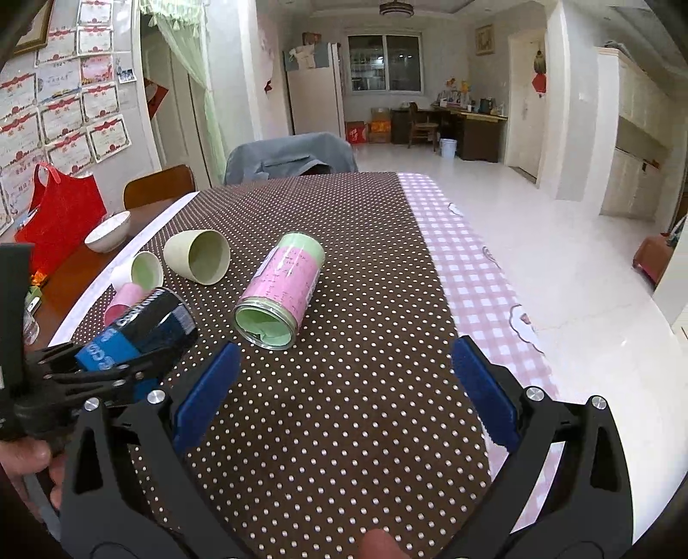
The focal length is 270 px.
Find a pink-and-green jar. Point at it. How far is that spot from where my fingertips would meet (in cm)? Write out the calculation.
Where the fingertips would meet: at (347, 338), depth ≈ 12.9 cm
Pink-and-green jar: at (280, 288), depth ≈ 24.9 cm
Ahead = object depth - fingertip depth = 24.9 - 12.9 = 12.0 cm
Right of the fingertips ≈ -6.3 cm
Down from the fingertips ≈ -1.4 cm
Straight-line distance = sqrt(ahead^2 + right^2 + down^2) = sqrt(12.0^2 + (-6.3)^2 + (-1.4)^2) = 13.6 cm
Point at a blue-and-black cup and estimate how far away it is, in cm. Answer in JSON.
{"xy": [142, 331], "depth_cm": 15.4}
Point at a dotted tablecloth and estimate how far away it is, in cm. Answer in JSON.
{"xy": [344, 430], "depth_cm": 19.1}
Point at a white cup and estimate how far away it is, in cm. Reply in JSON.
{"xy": [142, 269], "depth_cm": 33.4}
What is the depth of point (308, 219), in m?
0.49
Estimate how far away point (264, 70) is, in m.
2.06
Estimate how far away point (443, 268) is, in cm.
35.1
